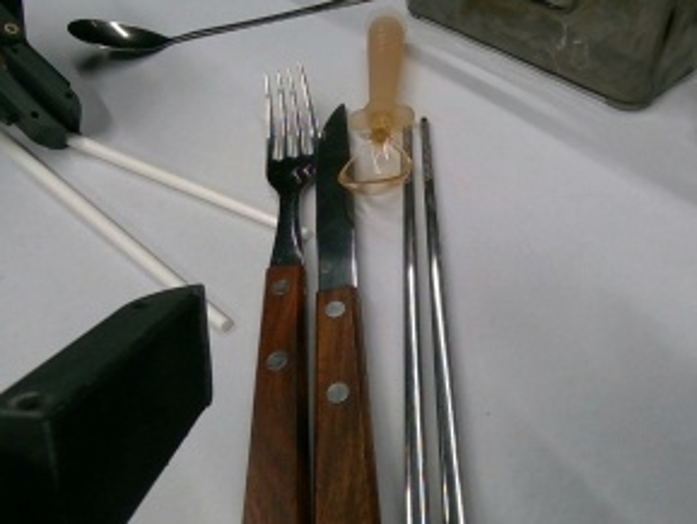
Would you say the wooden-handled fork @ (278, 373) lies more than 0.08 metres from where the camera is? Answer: Yes.
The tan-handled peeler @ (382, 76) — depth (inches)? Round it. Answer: 9 inches.
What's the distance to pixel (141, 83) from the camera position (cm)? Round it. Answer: 29 centimetres.
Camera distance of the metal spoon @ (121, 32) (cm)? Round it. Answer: 31 centimetres.
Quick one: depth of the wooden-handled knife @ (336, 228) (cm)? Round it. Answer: 18 centimetres.
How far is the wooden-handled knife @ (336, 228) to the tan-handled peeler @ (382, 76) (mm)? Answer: 86 millimetres.
